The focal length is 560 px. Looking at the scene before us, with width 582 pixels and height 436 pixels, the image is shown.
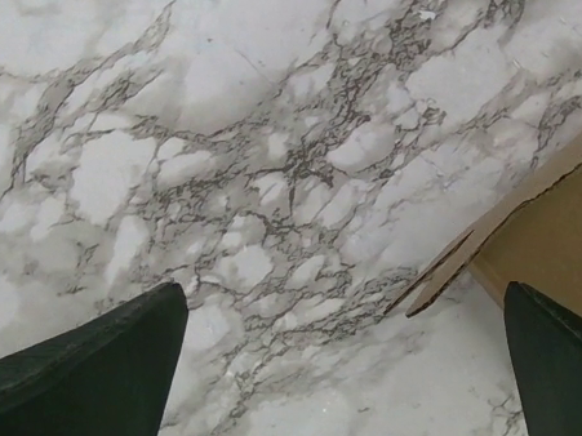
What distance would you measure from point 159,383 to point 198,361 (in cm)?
19.0

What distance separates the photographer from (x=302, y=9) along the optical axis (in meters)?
0.323

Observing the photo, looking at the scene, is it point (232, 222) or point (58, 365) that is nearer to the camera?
point (58, 365)

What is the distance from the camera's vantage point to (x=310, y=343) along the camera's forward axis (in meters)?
0.307

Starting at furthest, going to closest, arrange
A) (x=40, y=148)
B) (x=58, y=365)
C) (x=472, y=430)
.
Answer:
1. (x=40, y=148)
2. (x=472, y=430)
3. (x=58, y=365)

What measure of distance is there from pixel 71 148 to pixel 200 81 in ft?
0.275

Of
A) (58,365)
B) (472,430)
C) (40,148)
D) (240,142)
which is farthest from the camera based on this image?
(40,148)

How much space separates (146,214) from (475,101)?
0.641 feet

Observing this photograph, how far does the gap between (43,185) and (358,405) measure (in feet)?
0.717

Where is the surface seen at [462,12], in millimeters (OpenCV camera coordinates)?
(97, -116, 306)

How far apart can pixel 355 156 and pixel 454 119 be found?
5.9cm

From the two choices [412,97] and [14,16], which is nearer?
[412,97]

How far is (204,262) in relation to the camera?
32.2 centimetres

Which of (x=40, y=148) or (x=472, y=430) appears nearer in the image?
(x=472, y=430)

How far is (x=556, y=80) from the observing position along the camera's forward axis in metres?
0.293

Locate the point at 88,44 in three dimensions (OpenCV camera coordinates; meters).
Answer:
(-0.116, -0.101, 0.345)

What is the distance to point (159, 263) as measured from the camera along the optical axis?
32.6 cm

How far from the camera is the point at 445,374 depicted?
29.2 cm

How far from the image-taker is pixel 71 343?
0.349 ft

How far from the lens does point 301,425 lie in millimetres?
305

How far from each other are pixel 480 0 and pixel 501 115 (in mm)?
67

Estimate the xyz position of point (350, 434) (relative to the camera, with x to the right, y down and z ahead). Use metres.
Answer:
(0.033, 0.117, 0.300)

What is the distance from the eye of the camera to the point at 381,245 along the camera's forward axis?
30.4cm
